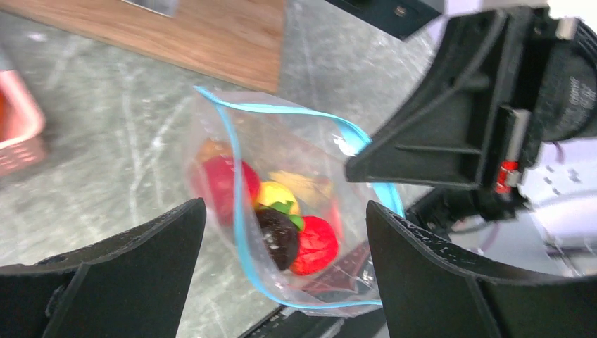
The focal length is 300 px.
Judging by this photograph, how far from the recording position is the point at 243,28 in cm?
48.7

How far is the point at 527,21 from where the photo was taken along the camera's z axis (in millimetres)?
152

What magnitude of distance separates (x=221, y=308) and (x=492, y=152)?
33.6cm

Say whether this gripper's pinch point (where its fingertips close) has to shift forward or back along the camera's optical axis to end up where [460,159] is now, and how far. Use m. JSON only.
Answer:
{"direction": "forward", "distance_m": 0.043}

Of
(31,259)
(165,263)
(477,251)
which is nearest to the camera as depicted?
(165,263)

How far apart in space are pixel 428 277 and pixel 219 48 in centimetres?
45.8

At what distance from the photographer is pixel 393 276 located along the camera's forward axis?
4.23 inches

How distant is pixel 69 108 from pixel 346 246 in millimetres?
413

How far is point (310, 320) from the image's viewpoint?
41.4 centimetres

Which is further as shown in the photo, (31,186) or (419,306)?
(31,186)

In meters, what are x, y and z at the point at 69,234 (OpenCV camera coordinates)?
(-0.244, 0.068, 0.321)

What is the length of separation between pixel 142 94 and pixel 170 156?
0.301ft

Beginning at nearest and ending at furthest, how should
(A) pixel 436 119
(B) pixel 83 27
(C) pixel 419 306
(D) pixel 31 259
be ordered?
(C) pixel 419 306
(A) pixel 436 119
(D) pixel 31 259
(B) pixel 83 27

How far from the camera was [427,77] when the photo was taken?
189 millimetres

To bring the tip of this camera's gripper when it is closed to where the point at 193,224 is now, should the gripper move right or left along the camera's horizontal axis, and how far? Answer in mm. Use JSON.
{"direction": "left", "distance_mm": 39}

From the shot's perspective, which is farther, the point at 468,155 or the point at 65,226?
the point at 65,226

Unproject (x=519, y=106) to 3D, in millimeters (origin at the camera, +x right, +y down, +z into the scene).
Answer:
(126, -36, 170)

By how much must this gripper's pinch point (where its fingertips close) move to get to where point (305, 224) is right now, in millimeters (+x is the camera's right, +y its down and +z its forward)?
(14, 39, 173)

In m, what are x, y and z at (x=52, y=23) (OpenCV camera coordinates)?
(-0.298, -0.179, 0.365)

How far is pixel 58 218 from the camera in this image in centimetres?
32.0

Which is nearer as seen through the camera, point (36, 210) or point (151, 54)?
point (36, 210)

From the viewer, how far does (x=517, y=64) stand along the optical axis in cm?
16.1

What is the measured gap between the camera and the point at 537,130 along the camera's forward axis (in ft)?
0.538

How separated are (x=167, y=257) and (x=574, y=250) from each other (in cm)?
92.5

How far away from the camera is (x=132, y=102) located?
1.276ft

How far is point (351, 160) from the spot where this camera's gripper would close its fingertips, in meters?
0.067

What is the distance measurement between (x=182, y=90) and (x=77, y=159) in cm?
15.7
